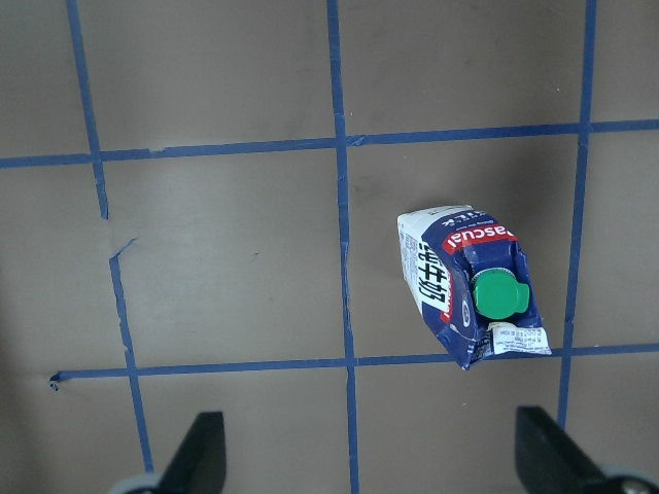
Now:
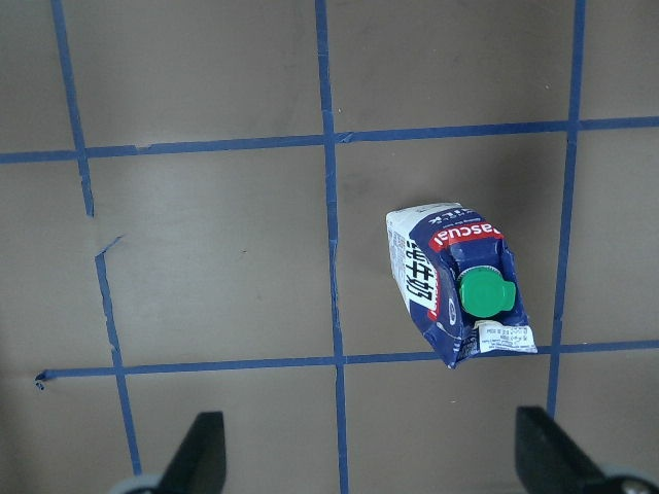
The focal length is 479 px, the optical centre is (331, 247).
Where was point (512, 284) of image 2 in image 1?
[526, 286]
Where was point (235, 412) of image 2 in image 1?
[246, 413]
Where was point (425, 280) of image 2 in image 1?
[438, 282]
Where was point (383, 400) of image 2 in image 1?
[394, 402]
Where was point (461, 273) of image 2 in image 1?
[475, 275]
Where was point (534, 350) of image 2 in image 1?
[548, 352]
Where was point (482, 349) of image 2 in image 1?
[496, 351]
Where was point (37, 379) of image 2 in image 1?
[51, 380]
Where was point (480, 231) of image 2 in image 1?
[493, 233]
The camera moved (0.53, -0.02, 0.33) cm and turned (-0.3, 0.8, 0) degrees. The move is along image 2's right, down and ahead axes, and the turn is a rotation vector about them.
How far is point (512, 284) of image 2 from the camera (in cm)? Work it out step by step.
Match in image 1: (526, 286)
Lens distortion: small
With the camera's turn undone = (526, 286) rotated by (0.3, -0.8, 0) degrees = (518, 283)
Disparity in x = 518 - 512 = 6 px, too small to triangulate
Estimated depth ~ 30.5 cm
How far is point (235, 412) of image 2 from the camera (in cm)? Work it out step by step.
Match in image 1: (246, 413)
Lens distortion: small
With the camera's turn undone = (246, 413) rotated by (0.3, -0.8, 0) degrees = (239, 411)
Disparity in x = 239 - 235 = 4 px, too small to triangulate
Estimated depth ~ 54.5 cm
